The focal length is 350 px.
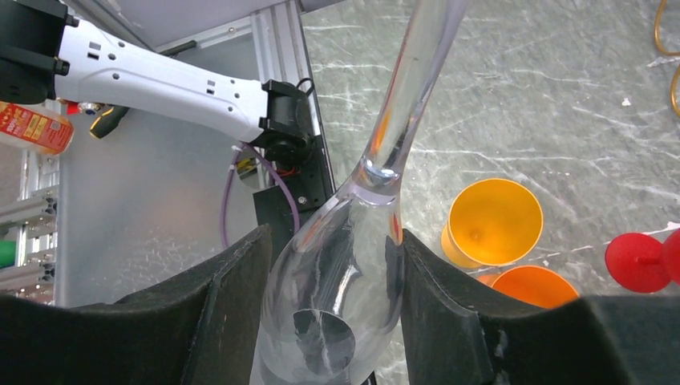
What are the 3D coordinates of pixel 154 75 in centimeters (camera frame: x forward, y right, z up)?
(34.1, -19.0, 11.4)

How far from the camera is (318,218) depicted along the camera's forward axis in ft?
0.389

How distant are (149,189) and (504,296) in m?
0.645

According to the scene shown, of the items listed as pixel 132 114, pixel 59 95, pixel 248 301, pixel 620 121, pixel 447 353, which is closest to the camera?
pixel 447 353

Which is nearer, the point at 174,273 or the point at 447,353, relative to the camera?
the point at 447,353

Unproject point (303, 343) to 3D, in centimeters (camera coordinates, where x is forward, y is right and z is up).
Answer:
(12.2, -1.5, -5.4)

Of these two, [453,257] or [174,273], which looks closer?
[453,257]

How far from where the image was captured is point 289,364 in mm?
129

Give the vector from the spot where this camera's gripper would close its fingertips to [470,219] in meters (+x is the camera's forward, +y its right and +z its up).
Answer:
(0.261, 0.152, -0.015)

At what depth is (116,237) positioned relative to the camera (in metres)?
0.588

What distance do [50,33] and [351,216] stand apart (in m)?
0.347

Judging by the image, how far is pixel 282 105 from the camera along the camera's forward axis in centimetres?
42.4

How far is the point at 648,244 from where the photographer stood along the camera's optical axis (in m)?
0.437

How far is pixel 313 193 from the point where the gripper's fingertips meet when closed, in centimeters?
38.0

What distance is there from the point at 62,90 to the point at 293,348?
1.108 ft

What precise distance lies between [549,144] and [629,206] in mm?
126

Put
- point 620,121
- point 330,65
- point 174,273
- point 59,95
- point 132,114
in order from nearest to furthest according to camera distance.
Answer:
1. point 59,95
2. point 620,121
3. point 174,273
4. point 330,65
5. point 132,114

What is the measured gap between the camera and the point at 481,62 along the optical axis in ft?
1.790

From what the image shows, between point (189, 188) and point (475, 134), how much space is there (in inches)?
18.48

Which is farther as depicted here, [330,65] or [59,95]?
[330,65]

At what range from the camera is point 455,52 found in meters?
0.558

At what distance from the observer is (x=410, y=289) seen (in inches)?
4.32

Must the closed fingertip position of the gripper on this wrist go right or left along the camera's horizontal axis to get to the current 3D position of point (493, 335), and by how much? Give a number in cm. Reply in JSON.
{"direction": "right", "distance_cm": 2.7}

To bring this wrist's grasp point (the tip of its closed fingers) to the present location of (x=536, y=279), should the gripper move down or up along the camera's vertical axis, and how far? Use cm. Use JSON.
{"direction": "down", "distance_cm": 6.6}

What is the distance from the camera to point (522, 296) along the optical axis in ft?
1.227

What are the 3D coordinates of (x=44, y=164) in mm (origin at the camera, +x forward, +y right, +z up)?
(658, -577, 50)

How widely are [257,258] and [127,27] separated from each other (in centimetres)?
68.6
